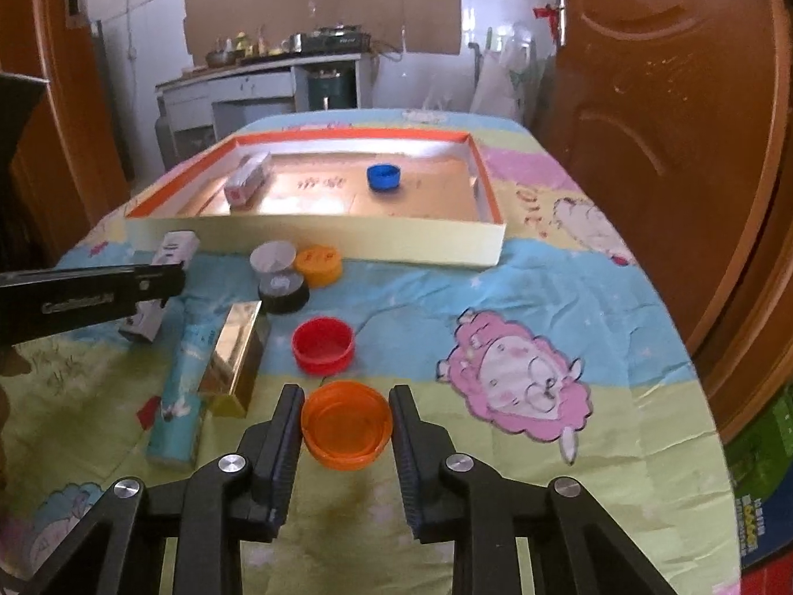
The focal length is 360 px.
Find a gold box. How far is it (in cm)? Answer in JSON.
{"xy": [226, 387], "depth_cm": 14.4}
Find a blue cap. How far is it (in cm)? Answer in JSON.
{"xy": [383, 177], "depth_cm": 29.5}
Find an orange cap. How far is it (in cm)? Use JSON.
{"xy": [344, 416], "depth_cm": 11.5}
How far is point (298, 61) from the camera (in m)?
1.416
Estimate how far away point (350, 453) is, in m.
0.109
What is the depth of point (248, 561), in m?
0.101
